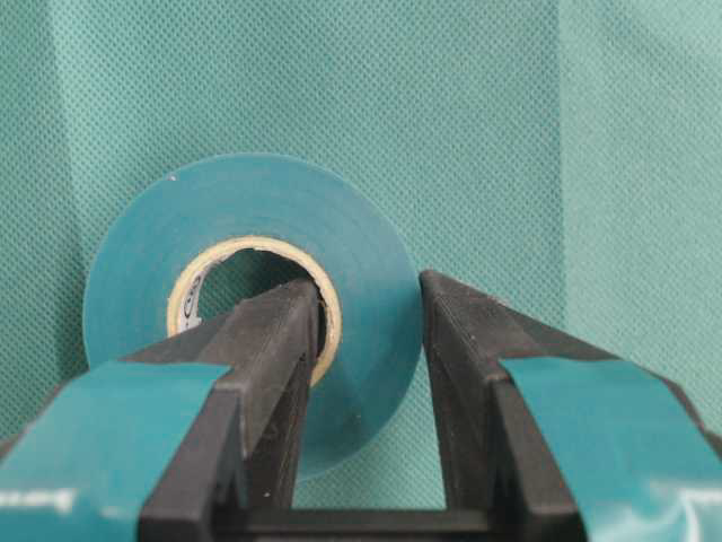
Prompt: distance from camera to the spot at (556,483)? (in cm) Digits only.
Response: 7.0

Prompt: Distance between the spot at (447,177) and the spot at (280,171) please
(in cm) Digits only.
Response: 4.1

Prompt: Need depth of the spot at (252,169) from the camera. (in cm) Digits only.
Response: 13.4

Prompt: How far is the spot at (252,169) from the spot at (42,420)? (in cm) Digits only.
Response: 6.7

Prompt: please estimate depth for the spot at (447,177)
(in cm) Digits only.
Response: 15.6

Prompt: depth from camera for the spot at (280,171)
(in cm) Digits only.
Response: 13.5

